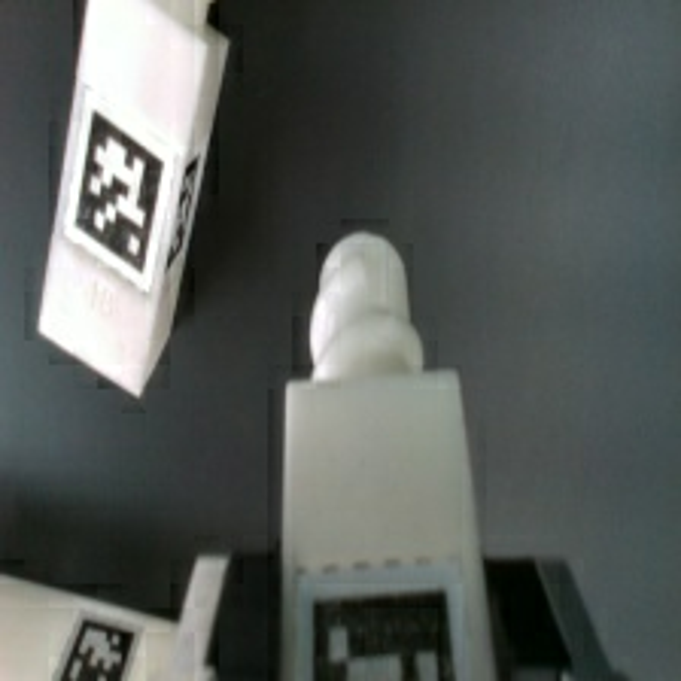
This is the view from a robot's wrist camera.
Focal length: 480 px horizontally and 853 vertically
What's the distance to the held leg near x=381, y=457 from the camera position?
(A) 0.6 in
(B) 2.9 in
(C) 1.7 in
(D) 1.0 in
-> (B) 2.9 in
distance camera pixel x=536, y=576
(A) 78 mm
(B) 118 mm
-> (A) 78 mm
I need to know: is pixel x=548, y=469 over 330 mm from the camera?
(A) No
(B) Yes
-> (A) No
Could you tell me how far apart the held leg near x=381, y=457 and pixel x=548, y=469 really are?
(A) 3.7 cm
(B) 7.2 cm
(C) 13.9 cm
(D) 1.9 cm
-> (C) 13.9 cm
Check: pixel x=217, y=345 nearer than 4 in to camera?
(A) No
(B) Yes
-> (A) No
